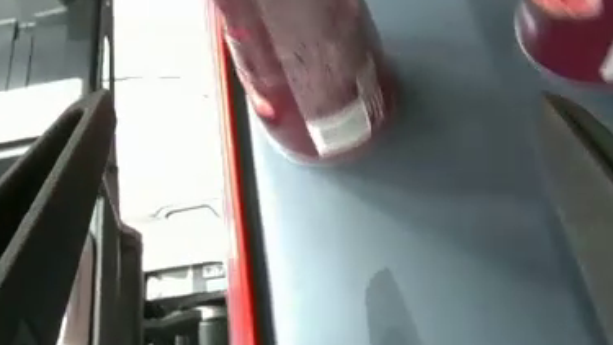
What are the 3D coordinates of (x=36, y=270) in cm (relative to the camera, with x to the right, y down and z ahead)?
(-4.4, 1.6, 8.7)

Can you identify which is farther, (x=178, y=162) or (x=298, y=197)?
(x=178, y=162)

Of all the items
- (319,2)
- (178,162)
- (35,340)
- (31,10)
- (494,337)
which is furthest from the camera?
(178,162)

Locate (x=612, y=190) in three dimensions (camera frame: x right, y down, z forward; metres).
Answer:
(0.052, 0.003, 0.094)

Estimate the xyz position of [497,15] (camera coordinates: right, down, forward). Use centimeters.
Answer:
(9.1, -7.5, 25.5)

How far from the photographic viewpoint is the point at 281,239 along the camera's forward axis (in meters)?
0.251

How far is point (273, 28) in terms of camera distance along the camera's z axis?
0.176m

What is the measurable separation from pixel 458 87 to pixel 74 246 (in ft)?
0.652

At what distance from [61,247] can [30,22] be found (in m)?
0.471

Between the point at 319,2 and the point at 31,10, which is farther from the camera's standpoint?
the point at 31,10

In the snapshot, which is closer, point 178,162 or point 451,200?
point 451,200

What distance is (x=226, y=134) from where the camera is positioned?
272mm

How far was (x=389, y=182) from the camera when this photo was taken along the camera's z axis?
251mm

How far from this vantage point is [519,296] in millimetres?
227

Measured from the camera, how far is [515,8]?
253 millimetres

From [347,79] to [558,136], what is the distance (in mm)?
108

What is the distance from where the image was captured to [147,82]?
1.436m

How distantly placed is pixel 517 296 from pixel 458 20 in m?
0.129

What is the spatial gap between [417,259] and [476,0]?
0.128 meters

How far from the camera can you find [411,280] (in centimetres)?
23.7

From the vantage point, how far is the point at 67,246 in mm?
100

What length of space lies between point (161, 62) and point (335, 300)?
4.353ft

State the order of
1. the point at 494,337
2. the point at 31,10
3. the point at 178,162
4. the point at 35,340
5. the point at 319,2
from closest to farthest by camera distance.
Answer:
1. the point at 35,340
2. the point at 319,2
3. the point at 494,337
4. the point at 31,10
5. the point at 178,162
